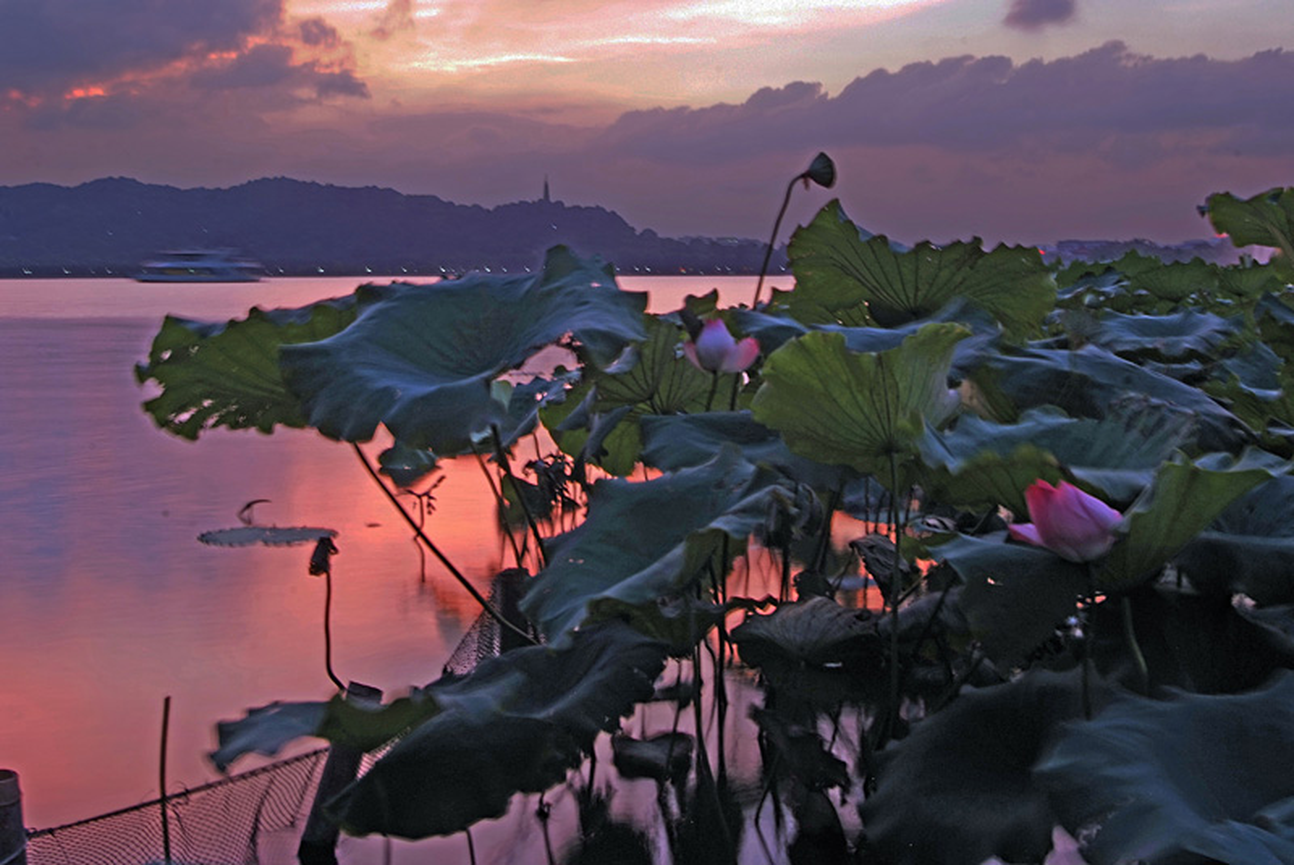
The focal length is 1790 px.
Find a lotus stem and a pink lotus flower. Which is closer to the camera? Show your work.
Lotus stem: at (895, 590), depth ≈ 271.0 cm
Pink lotus flower: at (1068, 521), depth ≈ 218.5 cm
Depths: 218.5 < 271.0
Closer to the camera: pink lotus flower
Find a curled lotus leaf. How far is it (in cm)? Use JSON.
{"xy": [455, 351], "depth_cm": 297.8}
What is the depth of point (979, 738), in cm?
241.6
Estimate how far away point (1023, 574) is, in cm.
230.7
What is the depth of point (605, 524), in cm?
270.5
